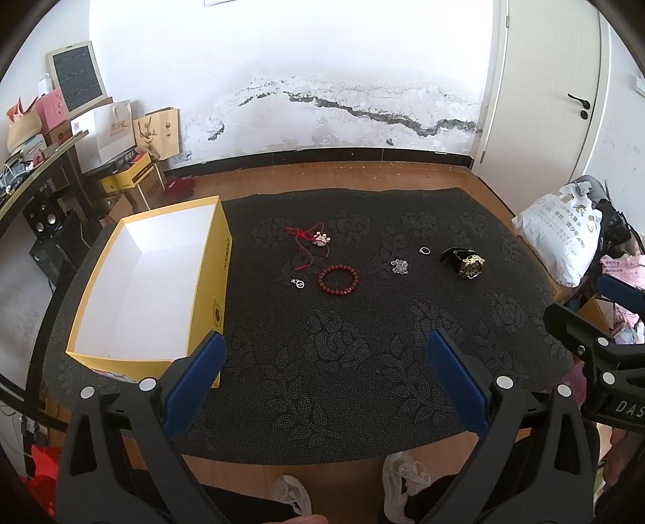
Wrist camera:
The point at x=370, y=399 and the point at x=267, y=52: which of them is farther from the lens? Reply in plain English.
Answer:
Probably the point at x=267, y=52.
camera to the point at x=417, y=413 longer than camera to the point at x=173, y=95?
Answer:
no
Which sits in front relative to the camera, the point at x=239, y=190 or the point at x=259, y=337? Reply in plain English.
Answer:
The point at x=259, y=337.
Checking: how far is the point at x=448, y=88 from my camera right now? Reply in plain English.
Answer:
I'd say 128.2 cm.
